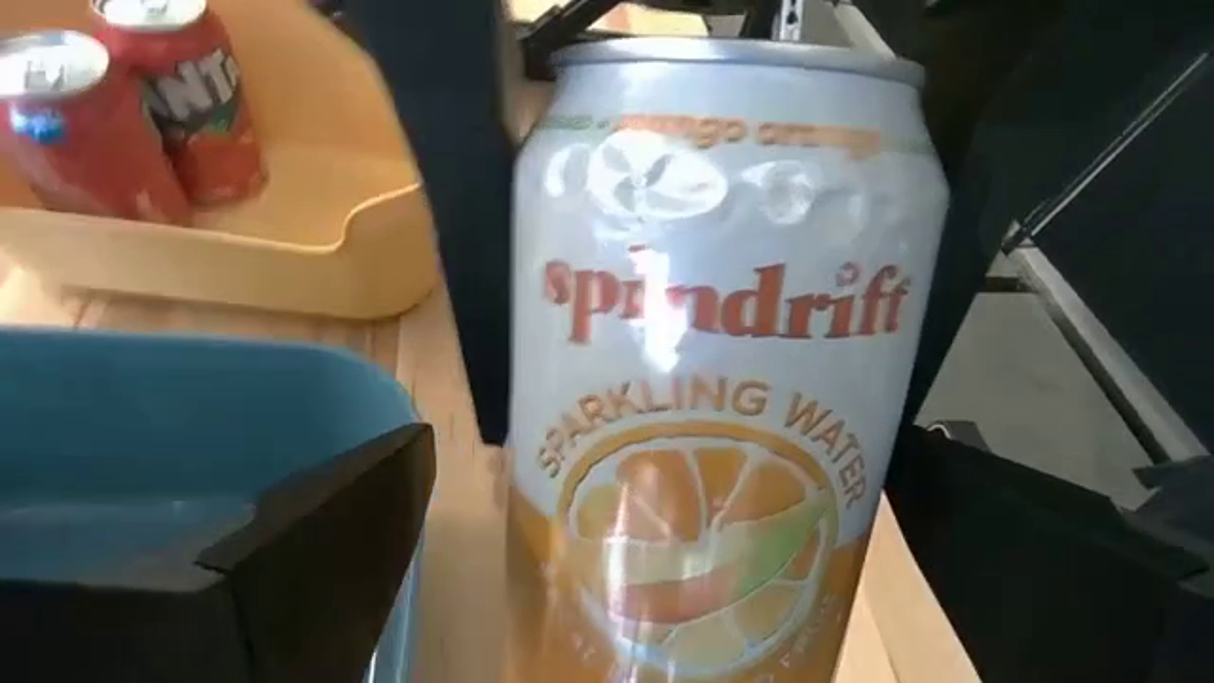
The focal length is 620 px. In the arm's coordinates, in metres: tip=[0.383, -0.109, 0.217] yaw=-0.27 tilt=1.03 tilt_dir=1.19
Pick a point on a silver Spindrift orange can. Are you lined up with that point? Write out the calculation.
Silver Spindrift orange can: pixel (712, 399)
Spot straight below the gripper: (667, 453)
Error right in the image ≈ -0.005 m (measured parallel to the ground, though from here the point appears right of the landing spot)
Error up in the image ≈ -0.014 m (measured parallel to the ground, though from here the point appears above the landing spot)
Image right, in the arm's axes = (cos(yaw), sin(yaw)) = (cos(-0.27), sin(-0.27)) = (0.964, -0.267)
Image up, in the arm's axes = (-sin(yaw), cos(yaw)) = (0.267, 0.964)
Move = error right · image right + error up · image up = -0.005 · (0.964, -0.267) + (-0.014) · (0.267, 0.964) = (-0.009, -0.012) m
Target = tip + move = (0.383, -0.109) + (-0.009, -0.012) = (0.374, -0.121) m
Distance to move = √((-0.009)² + (-0.012)²) = 0.015 m
Lined up (within 0.02 m)? 0.015 < 0.02, so yes
